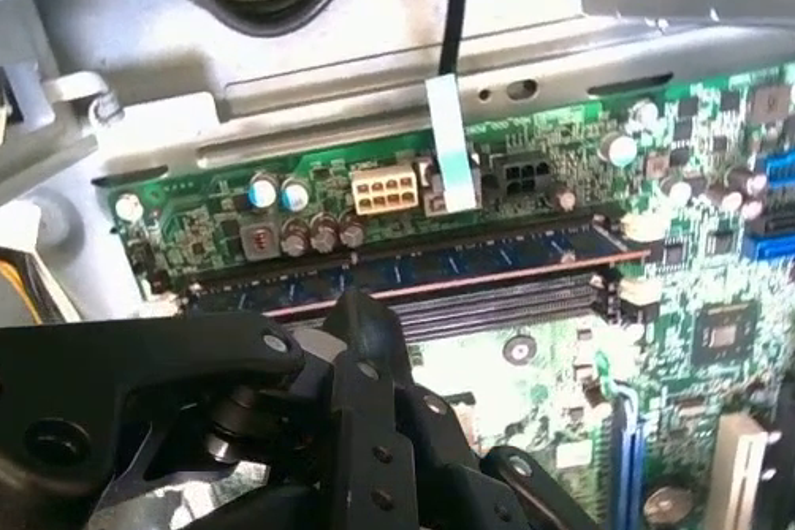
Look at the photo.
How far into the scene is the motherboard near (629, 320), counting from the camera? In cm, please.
19.8 centimeters
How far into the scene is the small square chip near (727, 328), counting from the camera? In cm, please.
21.8 centimeters
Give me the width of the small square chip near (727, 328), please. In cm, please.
2.1 centimeters
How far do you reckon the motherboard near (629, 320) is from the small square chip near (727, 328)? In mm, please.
49 millimeters
